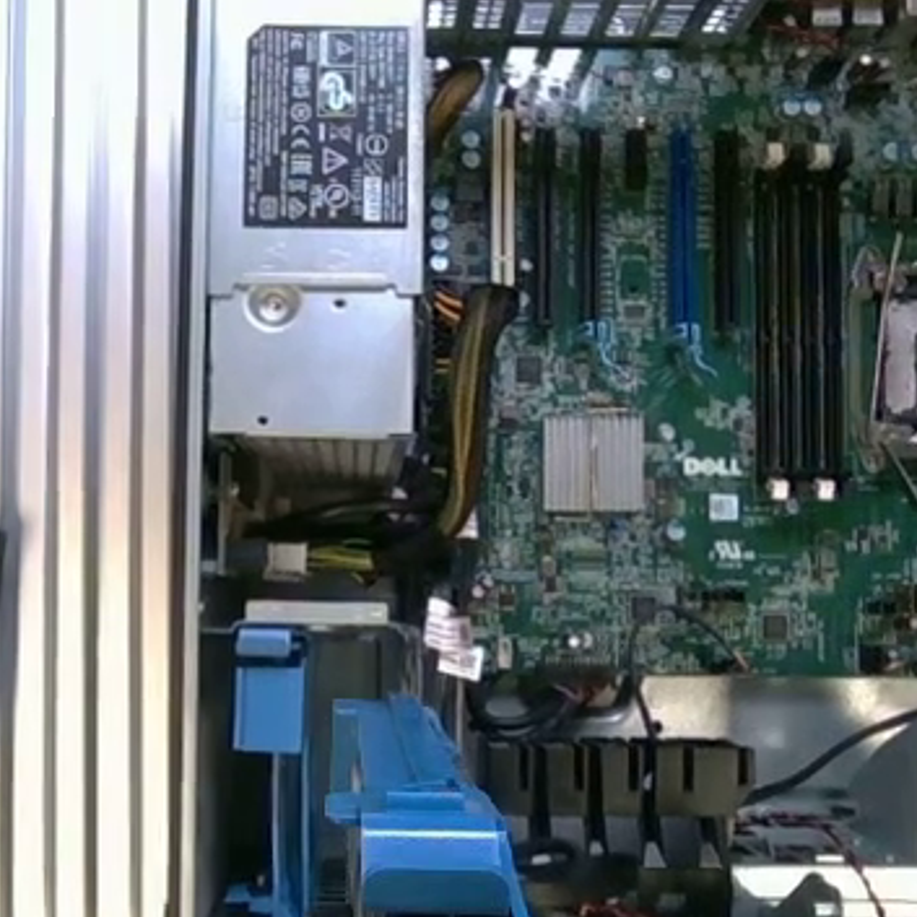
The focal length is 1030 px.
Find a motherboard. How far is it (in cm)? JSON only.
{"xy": [816, 390], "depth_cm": 44.9}
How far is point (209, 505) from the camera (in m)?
0.328
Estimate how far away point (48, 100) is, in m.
0.479
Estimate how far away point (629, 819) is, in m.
0.372
